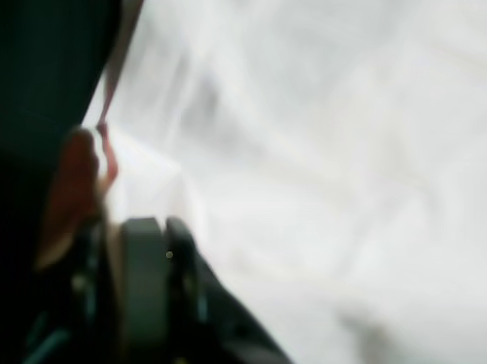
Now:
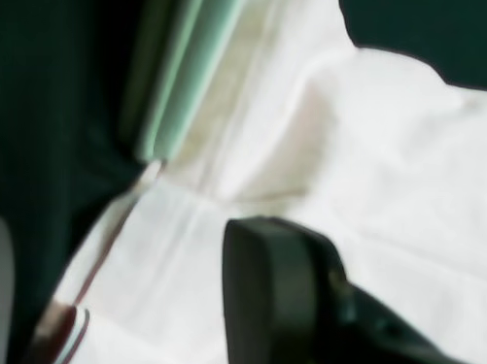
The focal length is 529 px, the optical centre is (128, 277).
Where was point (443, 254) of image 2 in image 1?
out of view
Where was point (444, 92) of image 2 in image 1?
out of view
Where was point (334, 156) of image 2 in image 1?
out of view
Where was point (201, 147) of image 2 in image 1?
out of view
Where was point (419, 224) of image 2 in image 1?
out of view
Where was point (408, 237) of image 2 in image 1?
out of view
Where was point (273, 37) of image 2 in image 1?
out of view
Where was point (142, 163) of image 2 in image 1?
out of view
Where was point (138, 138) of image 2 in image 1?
out of view
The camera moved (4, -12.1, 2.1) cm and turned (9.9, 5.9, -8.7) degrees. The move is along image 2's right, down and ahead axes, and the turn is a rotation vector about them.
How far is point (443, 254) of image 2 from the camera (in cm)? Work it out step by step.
In image 1: out of view, so can't triangulate
Depth ≈ 23.4 cm
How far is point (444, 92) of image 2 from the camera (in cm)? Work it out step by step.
In image 1: out of view, so can't triangulate
Depth ≈ 27.0 cm
